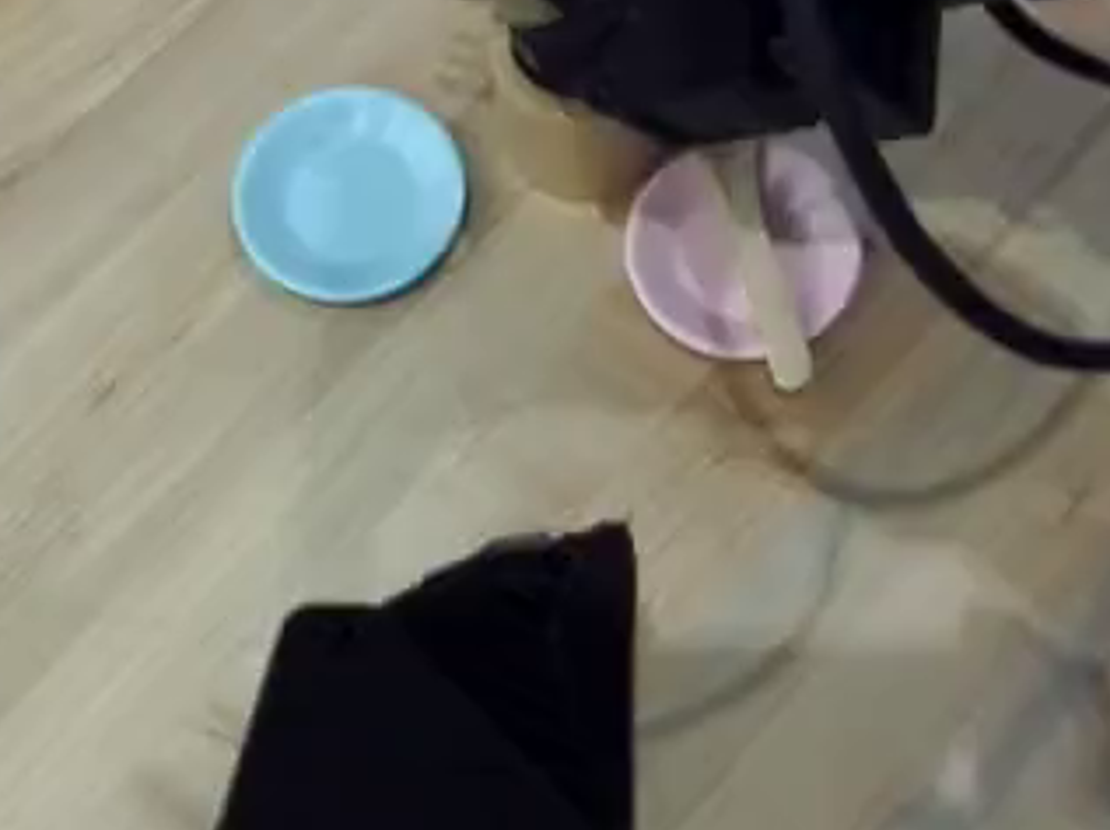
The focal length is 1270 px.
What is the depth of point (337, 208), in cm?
44.2
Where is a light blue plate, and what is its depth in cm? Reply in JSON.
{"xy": [348, 176], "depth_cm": 44.4}
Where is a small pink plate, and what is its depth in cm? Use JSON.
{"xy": [684, 271], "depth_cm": 43.5}
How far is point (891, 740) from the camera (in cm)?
40.2
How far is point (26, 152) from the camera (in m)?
0.452
